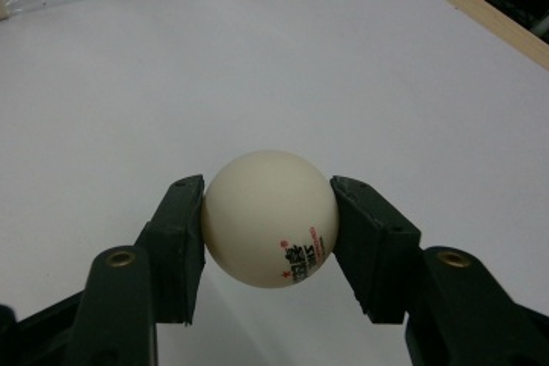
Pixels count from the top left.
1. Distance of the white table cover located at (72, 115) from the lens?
7.5 inches
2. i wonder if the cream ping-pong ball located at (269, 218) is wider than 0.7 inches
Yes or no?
Yes
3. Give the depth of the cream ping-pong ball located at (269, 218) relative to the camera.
2.7 inches
